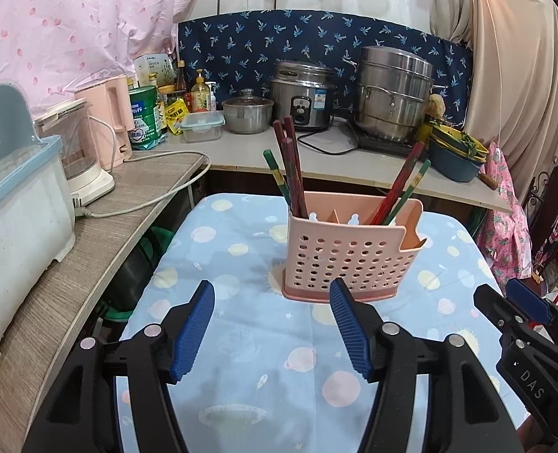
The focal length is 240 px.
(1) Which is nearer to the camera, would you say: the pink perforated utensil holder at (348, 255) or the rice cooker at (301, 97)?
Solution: The pink perforated utensil holder.
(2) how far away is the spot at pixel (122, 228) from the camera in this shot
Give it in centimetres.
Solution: 34.3 centimetres.
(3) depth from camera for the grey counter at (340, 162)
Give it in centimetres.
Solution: 64.4 centimetres.
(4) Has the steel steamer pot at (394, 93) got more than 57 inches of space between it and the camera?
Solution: No.
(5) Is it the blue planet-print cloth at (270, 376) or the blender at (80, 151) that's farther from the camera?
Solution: The blender.
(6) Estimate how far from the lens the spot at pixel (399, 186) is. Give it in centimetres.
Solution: 27.5 centimetres.
